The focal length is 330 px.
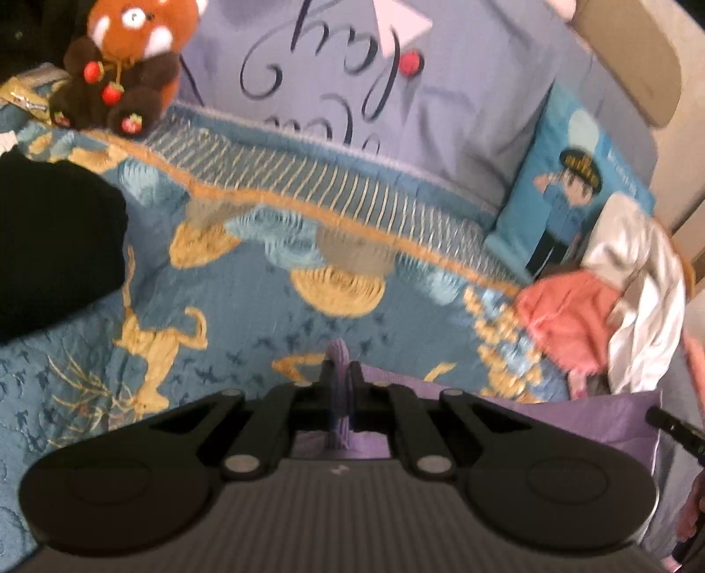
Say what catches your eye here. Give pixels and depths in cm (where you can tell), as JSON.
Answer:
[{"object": "red panda plush", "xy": [128, 66], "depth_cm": 25.9}, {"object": "blue bedspread", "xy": [246, 318], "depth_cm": 26.4}, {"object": "black garment", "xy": [53, 247]}, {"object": "blue cushion", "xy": [564, 194], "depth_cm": 43.7}]

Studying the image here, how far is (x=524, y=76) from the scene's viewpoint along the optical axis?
1.332 ft

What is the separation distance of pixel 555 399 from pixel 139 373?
473mm

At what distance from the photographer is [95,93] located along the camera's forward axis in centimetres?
25.2

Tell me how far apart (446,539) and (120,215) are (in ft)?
1.02

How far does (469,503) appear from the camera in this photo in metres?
0.05

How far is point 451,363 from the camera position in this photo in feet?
1.01

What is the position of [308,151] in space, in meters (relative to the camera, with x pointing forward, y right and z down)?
(0.463, -0.048, -0.207)

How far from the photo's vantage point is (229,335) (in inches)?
9.84

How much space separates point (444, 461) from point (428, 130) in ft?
1.71

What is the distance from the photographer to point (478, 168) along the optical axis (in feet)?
1.67

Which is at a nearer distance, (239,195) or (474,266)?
(239,195)

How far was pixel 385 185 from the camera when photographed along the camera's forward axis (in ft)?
1.51

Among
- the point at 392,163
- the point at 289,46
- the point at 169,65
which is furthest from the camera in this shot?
the point at 392,163

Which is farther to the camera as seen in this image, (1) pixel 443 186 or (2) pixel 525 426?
(1) pixel 443 186

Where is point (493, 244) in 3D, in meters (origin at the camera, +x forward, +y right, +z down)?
(0.489, 0.246, -0.074)

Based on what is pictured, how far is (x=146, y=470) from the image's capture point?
0.171 ft

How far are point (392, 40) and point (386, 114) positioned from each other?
12.4cm
